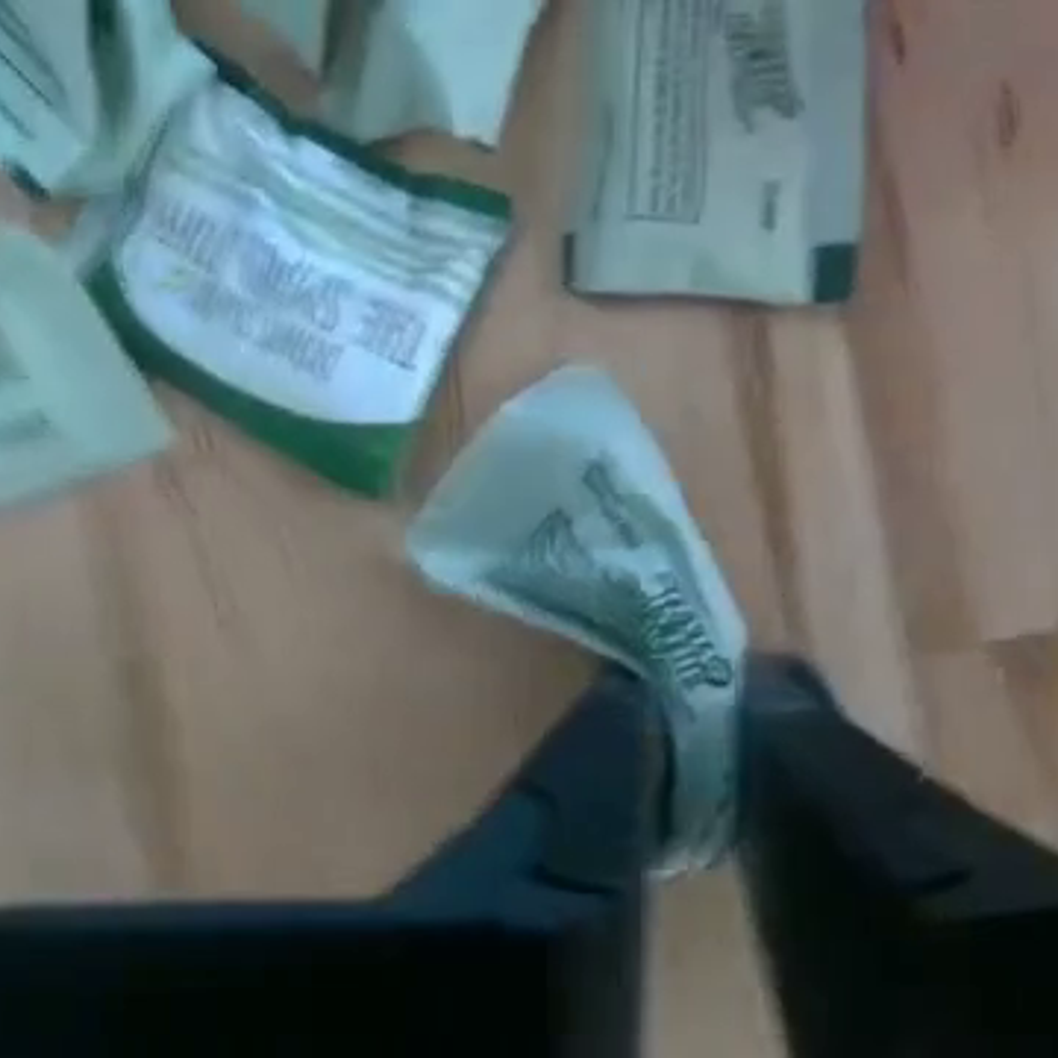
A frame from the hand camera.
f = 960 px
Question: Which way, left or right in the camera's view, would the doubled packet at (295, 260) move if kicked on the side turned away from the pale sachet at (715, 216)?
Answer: Right.

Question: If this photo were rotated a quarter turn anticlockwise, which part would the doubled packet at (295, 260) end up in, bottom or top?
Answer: Bottom.

